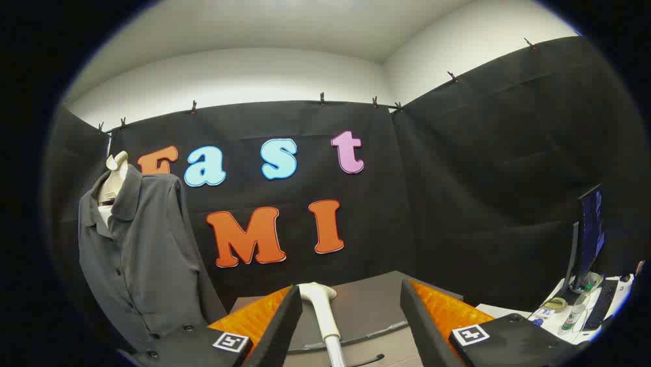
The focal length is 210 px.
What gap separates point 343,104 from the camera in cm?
131.7

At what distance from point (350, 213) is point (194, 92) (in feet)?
4.839

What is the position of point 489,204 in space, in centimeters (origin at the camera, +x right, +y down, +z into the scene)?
(77.6, 9.7, 79.1)

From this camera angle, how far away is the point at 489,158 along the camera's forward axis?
79.1 cm

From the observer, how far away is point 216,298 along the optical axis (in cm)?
37.6

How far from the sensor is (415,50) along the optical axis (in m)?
1.361

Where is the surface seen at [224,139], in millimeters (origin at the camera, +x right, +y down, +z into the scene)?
(-553, -279, 1051)

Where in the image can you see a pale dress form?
(115, 175)

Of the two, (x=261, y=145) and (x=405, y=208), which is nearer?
(x=261, y=145)

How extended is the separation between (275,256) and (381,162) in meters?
0.890

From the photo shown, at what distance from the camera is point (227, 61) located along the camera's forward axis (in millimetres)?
1335

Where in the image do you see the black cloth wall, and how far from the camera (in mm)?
(480, 179), 842 mm

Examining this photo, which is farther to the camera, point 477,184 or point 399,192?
point 399,192

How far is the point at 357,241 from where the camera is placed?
1154mm

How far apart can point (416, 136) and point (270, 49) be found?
1.517 meters

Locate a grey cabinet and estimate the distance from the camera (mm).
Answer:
[375,348], 269 mm

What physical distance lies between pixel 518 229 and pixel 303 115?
1.348 m

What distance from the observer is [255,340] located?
6.9 cm

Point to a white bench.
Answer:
[558, 319]

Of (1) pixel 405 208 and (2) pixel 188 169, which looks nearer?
(2) pixel 188 169

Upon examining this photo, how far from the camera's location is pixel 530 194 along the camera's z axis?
23.64 inches
